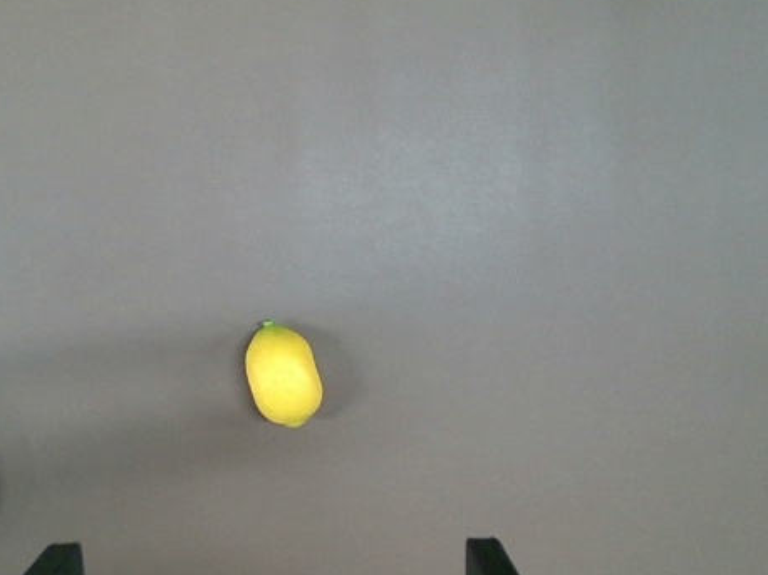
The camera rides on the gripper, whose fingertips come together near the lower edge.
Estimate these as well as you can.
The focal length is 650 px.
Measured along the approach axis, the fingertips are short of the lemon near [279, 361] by 371mm.
